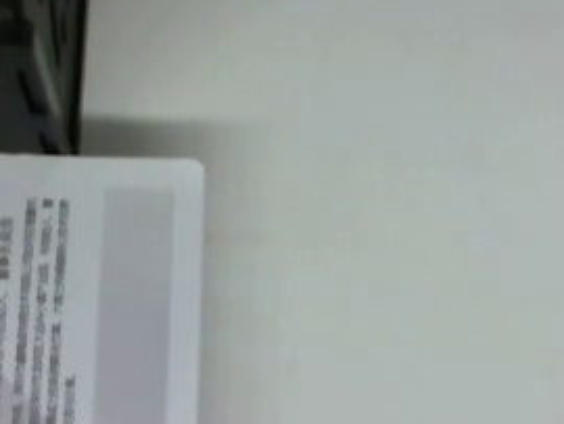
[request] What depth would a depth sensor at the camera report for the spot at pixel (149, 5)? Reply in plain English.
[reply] Approximately 15.2 inches.
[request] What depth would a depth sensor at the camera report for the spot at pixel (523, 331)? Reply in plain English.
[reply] Approximately 14.2 inches.
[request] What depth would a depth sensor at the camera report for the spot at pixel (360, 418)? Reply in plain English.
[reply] Approximately 13.7 inches.
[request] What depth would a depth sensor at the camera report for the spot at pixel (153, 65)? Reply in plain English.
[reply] Approximately 15.0 inches.
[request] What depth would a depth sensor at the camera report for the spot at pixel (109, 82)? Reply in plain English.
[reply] Approximately 14.9 inches.
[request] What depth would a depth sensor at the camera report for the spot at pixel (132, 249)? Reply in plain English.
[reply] Approximately 13.4 inches.
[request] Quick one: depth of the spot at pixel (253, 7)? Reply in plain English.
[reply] Depth: 15.3 inches.
